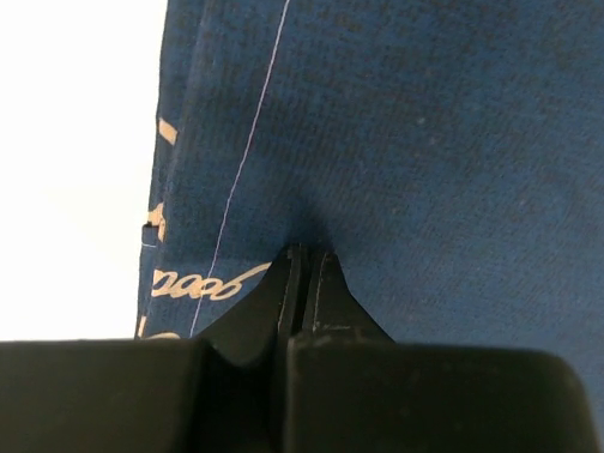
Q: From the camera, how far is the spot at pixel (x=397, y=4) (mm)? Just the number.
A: 102
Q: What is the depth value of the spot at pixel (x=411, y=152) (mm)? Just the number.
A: 127
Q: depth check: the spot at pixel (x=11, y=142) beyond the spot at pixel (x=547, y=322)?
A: No
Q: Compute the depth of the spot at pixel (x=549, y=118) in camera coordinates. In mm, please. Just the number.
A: 122
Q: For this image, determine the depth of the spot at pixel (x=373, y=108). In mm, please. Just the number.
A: 118
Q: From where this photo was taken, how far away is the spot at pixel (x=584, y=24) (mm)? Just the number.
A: 107
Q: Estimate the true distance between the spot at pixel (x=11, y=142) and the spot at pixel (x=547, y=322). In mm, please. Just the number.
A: 186
